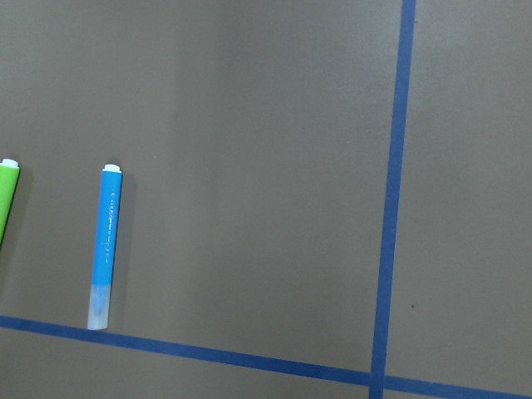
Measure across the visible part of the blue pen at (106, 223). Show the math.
Real size ≈ 13.6 cm
Edges: (97, 329), (112, 164)
Apparent size = √((112 − 97)² + (329 − 164)²) = 166 px
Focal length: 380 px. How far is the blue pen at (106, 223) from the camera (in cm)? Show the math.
Depth = focal length × real size ÷ apparent size = 380 × 13.6 ÷ 166 = 31.1 cm
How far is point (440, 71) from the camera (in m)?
0.291
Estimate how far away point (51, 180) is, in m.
0.336
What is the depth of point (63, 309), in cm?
32.5
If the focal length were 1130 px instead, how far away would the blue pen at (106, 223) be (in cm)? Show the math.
Depth = focal length × real size ÷ apparent size = 1130 × 13.6 ÷ 166 = 92.6 cm
